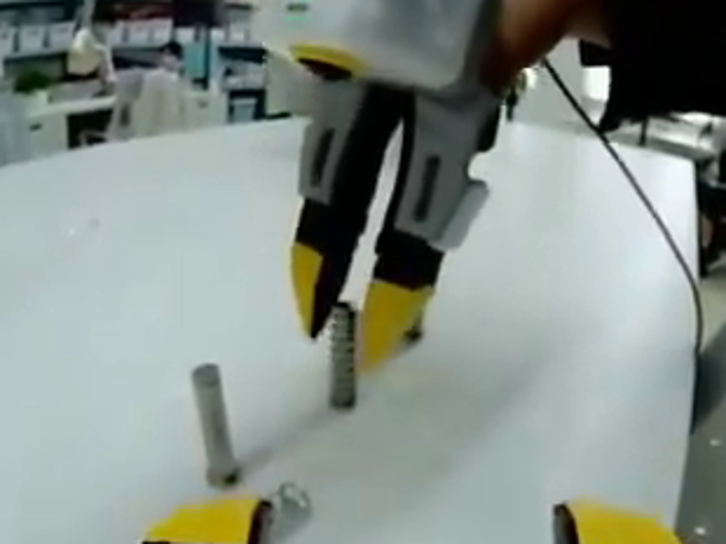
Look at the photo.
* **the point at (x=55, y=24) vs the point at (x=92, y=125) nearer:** the point at (x=92, y=125)
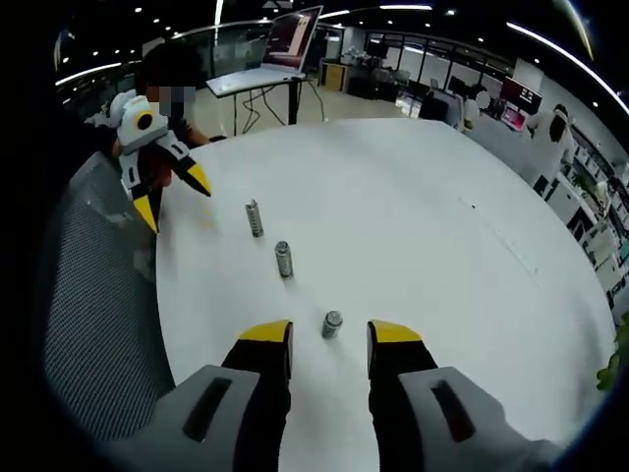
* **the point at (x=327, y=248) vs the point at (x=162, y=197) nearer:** the point at (x=327, y=248)
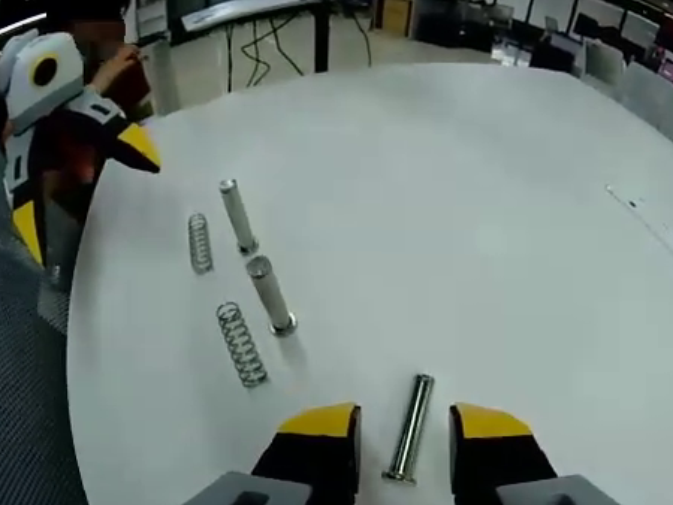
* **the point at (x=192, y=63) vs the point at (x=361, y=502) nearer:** the point at (x=361, y=502)
